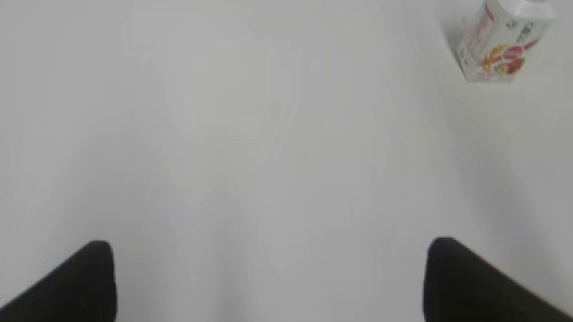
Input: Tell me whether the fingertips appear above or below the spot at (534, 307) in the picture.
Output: Above.
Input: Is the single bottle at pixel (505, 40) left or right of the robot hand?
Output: Right.
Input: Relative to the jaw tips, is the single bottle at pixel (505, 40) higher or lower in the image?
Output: Higher.
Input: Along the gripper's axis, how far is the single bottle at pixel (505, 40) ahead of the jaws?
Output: 31.1 cm.
